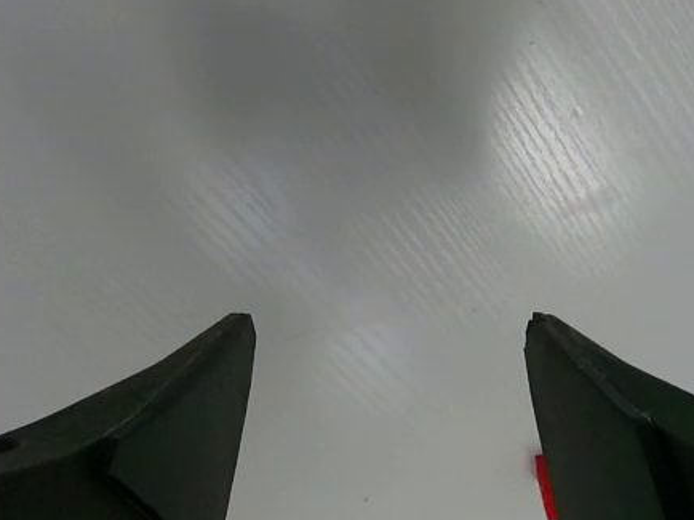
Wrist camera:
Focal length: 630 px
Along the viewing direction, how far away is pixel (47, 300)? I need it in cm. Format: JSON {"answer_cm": 26.6}
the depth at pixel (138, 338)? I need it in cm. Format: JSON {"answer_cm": 27.0}
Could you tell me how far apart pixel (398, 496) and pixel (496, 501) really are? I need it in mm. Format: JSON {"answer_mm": 46}
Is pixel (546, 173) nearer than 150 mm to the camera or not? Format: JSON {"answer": false}
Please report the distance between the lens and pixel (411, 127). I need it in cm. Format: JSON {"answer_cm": 22.0}
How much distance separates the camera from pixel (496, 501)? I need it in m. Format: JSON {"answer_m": 0.297}
